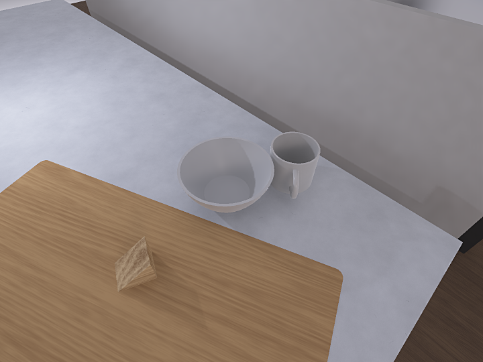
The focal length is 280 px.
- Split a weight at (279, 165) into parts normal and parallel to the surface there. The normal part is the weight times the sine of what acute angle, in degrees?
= 0
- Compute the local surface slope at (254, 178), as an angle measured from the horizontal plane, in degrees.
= 57
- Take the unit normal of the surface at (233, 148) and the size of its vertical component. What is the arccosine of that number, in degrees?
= 66
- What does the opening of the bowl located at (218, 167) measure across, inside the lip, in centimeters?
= 15.1
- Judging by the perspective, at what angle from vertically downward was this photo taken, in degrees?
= 42
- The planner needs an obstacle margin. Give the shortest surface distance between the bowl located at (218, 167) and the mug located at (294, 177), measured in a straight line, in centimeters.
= 0.5
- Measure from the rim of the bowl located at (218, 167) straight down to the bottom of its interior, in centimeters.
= 6.4
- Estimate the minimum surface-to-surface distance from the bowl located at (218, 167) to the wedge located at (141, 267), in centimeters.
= 8.6
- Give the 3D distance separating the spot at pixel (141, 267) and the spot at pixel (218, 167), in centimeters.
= 22.8
